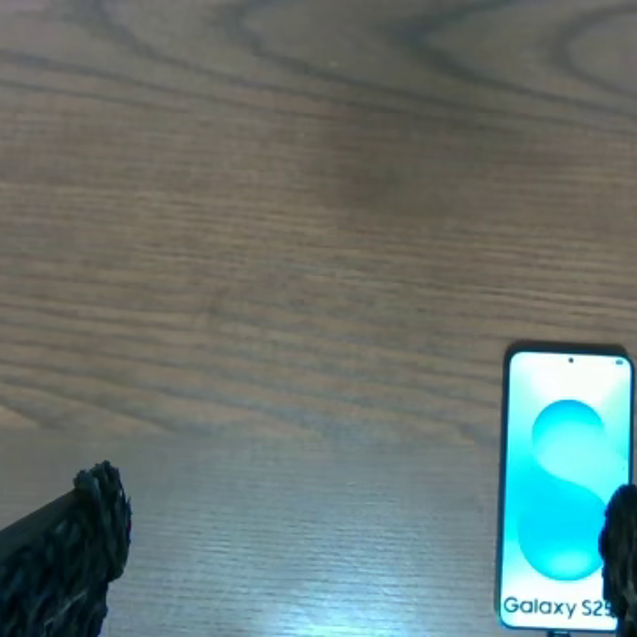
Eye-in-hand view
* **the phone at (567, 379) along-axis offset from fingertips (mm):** 212
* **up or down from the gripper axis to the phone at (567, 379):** down
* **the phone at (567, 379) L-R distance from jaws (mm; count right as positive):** 117
